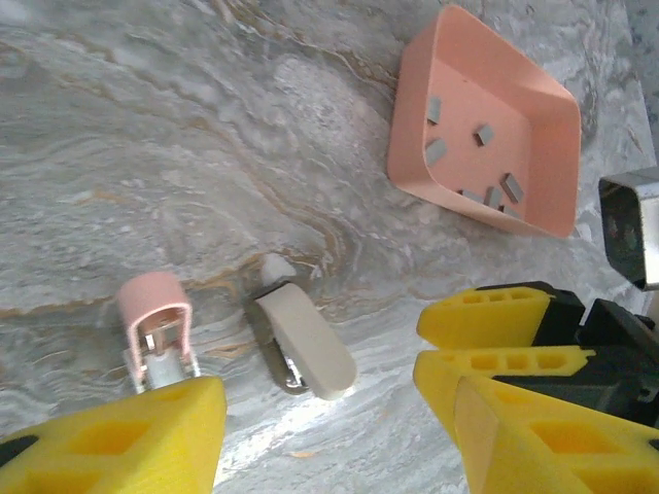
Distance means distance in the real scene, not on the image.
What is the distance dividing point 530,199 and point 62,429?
0.39 m

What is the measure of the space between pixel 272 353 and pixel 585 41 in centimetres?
49.6

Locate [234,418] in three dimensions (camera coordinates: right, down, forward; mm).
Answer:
(-55, 94, 220)

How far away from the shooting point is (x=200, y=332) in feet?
0.70

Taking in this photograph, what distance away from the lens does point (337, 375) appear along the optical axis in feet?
0.64

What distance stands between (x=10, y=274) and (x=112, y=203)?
0.05m

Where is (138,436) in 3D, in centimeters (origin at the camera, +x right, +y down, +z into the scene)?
(-3.3, 3.2, 6.7)

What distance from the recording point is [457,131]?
32.8 cm

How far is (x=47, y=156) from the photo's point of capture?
0.18 m

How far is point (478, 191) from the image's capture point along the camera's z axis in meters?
0.34

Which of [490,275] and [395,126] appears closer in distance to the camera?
[395,126]

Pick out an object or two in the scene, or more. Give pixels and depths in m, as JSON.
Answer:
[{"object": "beige mini stapler", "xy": [307, 340], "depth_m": 0.205}, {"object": "salmon tray", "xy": [412, 124], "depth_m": 0.262}]

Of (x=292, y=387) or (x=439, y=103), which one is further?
(x=439, y=103)

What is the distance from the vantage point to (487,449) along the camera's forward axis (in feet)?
0.24

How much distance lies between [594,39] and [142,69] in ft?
1.66

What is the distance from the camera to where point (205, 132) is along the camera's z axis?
0.722 feet

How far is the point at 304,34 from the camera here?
0.26 m

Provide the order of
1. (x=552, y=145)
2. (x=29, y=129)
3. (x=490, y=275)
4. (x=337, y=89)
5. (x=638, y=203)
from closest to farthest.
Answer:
(x=638, y=203), (x=29, y=129), (x=337, y=89), (x=490, y=275), (x=552, y=145)
